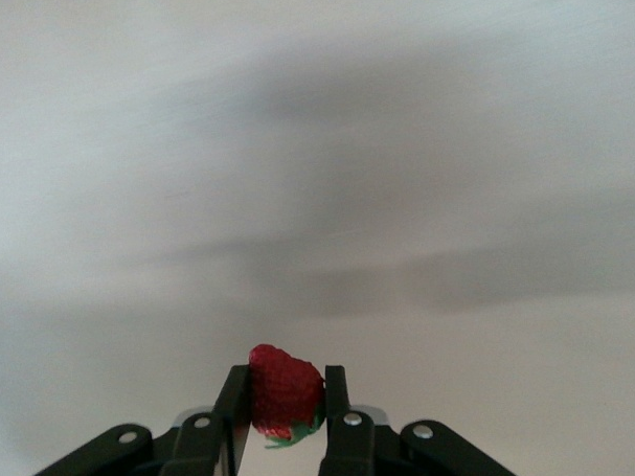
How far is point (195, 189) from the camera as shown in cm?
24.7

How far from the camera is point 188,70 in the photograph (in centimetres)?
21.7

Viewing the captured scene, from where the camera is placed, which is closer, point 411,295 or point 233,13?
point 233,13

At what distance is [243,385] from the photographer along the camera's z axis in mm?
144

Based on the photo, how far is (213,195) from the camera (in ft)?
0.80

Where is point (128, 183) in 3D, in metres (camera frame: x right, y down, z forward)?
(-0.123, -0.035, 0.260)

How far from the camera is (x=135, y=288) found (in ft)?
0.97

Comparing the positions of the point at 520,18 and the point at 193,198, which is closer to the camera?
the point at 520,18

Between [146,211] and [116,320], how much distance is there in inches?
4.29

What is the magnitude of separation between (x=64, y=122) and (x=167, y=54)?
0.303 ft

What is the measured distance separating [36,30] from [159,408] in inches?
11.57

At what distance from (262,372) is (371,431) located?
0.162ft

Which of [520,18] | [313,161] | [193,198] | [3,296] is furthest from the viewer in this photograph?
[3,296]

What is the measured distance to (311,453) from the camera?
31.2 centimetres

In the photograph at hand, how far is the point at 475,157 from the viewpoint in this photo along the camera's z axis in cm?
19.5

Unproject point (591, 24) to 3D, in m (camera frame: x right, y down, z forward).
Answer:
(0.110, -0.086, 0.162)

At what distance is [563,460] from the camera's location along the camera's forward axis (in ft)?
0.83

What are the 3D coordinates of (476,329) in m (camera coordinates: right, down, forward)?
(0.091, 0.052, 0.232)

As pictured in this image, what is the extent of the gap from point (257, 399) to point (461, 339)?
0.14 m

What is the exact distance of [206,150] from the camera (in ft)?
0.77

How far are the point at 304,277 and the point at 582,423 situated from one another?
18.5 cm

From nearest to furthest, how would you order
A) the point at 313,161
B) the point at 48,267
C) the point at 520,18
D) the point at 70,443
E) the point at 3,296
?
the point at 520,18, the point at 313,161, the point at 48,267, the point at 3,296, the point at 70,443

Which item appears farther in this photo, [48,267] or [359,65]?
[48,267]
